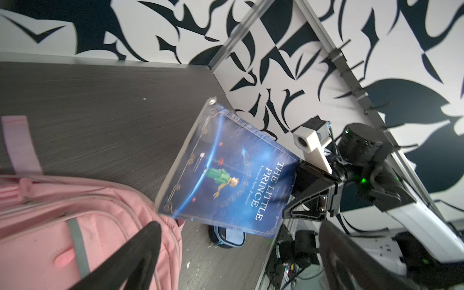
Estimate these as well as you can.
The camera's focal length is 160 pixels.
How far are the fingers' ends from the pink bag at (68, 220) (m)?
0.257m

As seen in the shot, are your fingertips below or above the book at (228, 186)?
Below

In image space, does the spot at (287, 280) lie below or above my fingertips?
Below

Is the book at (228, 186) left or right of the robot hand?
Left

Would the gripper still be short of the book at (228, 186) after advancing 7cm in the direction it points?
Yes

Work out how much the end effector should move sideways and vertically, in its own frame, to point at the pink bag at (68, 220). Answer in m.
0.221m left, 0.097m down

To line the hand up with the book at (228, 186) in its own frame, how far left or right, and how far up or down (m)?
0.011m left, 0.075m down

